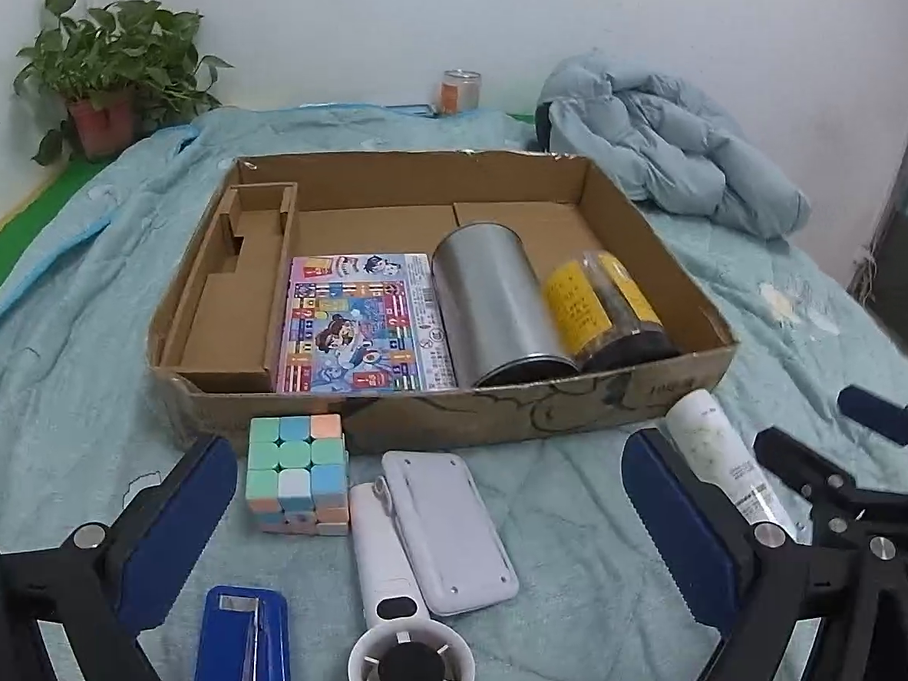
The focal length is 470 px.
(1) For an arm entering from the right edge of the camera's view, which of the colourful book or the white bottle located at (696, 423) is first in line?
Solution: The white bottle.
(2) Panning which way, left or right, would be a mistake if you want the cardboard box located at (215, 333) centred in the shot?
Solution: Right.
(3) Someone directly behind the camera, looking where it looks, wants to face the cardboard box located at (215, 333). Should they turn right or left?
Solution: Left.
(4) Approaching the colourful book to sweep it apart from the white bottle located at (696, 423): come at it from the right or left, in camera terms?
Solution: Right.
